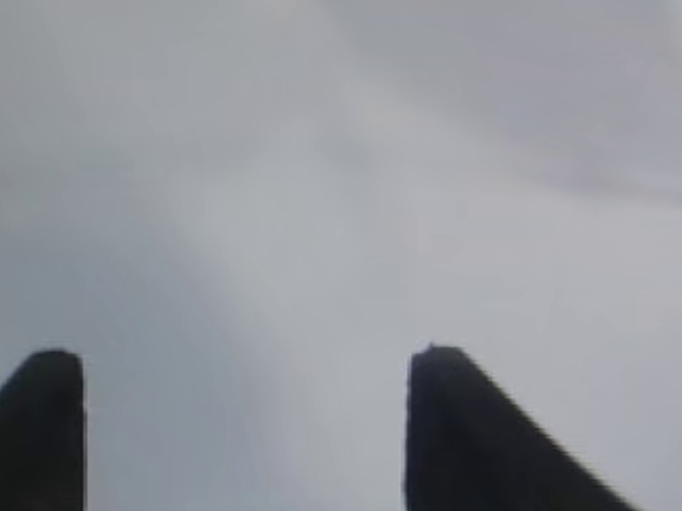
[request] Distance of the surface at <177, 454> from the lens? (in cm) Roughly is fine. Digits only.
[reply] 33
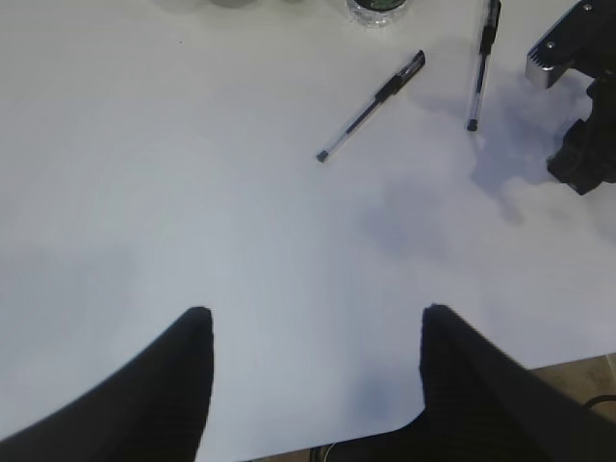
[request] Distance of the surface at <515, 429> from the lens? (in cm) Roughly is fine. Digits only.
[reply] 7
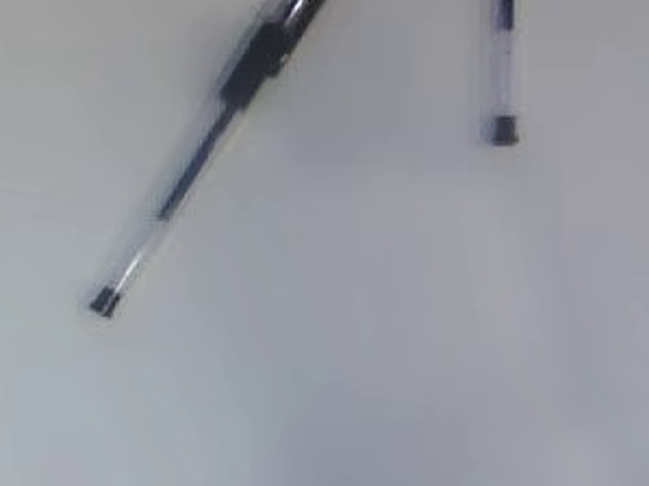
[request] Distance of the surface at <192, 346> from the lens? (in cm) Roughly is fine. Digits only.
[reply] 34
